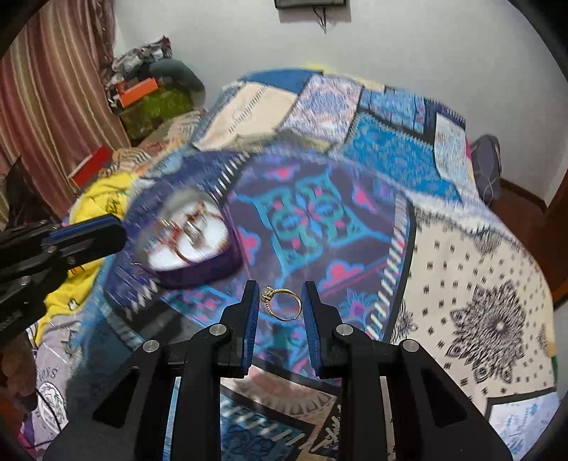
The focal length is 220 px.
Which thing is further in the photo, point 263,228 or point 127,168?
point 127,168

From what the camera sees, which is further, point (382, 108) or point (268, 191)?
point (382, 108)

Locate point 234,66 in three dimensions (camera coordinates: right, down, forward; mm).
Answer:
(-293, -1164, 1173)

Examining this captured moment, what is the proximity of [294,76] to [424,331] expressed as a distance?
0.72 meters

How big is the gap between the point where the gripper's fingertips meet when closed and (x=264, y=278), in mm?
64

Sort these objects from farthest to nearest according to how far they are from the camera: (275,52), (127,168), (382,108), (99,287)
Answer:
(275,52), (127,168), (382,108), (99,287)

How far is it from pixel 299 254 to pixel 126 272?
0.19 m

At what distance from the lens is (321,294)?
0.581 ft

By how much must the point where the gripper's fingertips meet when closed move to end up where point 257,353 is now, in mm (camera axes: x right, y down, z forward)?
(-17, 56, 24)

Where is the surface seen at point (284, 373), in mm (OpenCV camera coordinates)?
(6, 104, 140)

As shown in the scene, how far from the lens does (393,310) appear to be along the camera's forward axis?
16.1 cm

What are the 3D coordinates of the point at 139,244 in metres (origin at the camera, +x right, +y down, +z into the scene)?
(-0.137, 0.009, 0.187)

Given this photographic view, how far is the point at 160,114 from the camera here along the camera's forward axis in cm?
123.3

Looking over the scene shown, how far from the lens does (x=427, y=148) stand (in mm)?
430

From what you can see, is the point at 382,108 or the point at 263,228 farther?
the point at 382,108

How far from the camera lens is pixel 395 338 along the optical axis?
14.9 cm

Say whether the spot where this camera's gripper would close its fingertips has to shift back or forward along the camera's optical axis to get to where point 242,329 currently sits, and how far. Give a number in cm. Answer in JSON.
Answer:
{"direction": "back", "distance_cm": 4.9}

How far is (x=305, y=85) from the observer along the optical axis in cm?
54.7

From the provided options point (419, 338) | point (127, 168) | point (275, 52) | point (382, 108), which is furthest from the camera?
point (275, 52)

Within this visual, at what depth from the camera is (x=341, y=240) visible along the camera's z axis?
19.1cm

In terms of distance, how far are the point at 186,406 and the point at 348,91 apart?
2.266 ft

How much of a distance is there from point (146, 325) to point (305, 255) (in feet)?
0.53

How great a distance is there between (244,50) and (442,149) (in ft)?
4.42

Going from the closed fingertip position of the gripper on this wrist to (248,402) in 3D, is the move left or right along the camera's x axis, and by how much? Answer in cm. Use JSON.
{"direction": "left", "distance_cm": 2.2}

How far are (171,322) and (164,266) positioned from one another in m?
0.05

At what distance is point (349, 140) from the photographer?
0.44m

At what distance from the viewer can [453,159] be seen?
0.41 metres
